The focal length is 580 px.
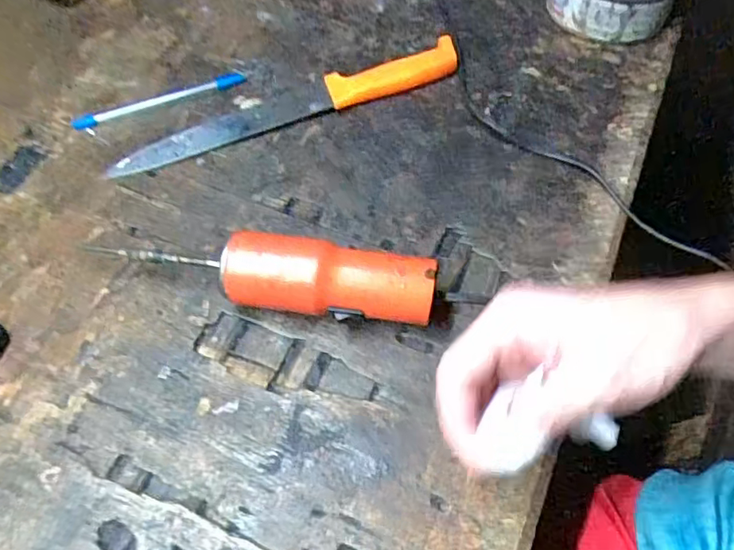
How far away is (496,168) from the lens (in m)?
0.431

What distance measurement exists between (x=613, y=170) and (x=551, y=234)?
0.081m

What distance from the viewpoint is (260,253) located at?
34.3cm

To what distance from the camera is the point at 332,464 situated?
320 millimetres

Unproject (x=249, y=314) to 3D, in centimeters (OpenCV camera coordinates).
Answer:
(-7.5, 2.5, 36.9)

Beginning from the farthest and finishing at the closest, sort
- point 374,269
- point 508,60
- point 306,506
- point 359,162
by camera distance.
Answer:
point 508,60 → point 359,162 → point 374,269 → point 306,506

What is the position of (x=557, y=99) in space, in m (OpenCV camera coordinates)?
(0.154, -0.141, 0.469)

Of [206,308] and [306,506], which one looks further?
[206,308]

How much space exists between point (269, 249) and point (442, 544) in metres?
0.187

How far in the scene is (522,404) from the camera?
0.806 ft

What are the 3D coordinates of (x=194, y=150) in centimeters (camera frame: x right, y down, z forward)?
(-13.2, -9.5, 44.4)

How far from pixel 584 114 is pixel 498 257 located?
15.7 centimetres

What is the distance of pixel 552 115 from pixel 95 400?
383 millimetres

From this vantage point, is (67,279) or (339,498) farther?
(67,279)

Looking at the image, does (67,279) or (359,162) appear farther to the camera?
(359,162)

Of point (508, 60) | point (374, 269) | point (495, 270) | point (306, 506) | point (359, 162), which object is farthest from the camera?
point (508, 60)

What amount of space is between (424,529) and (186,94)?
0.376m

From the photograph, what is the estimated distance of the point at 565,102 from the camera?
466 millimetres

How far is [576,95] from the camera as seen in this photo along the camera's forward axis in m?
0.471

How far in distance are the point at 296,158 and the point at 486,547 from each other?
0.294 meters

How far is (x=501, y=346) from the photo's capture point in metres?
0.256

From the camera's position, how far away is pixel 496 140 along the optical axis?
1.451 feet

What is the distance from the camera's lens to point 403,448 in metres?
0.323
